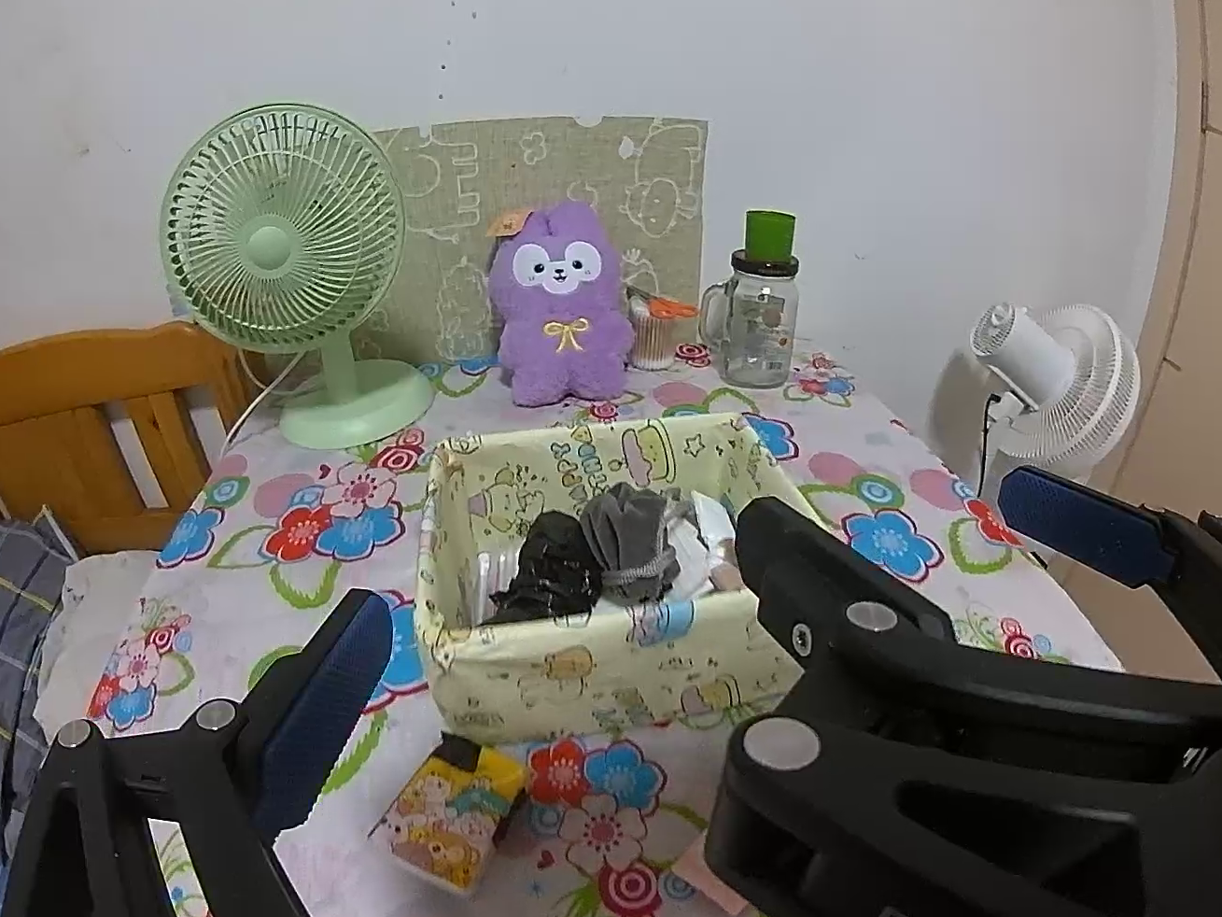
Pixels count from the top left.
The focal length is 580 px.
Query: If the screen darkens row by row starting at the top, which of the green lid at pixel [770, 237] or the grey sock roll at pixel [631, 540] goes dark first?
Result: the green lid
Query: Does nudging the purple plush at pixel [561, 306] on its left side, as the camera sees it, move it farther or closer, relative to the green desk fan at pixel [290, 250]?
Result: farther
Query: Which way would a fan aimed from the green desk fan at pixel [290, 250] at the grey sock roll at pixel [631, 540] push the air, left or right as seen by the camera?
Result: right
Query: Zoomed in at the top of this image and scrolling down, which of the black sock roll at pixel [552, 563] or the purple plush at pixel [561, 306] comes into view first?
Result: the purple plush
